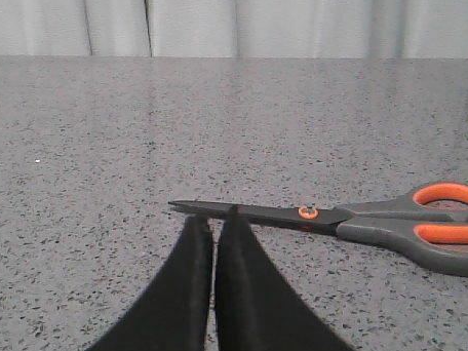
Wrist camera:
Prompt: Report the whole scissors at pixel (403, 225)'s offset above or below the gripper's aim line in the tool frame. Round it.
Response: down by 8 cm

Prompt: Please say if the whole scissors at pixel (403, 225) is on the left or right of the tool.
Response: right

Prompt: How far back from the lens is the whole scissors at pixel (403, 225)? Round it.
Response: 27 cm

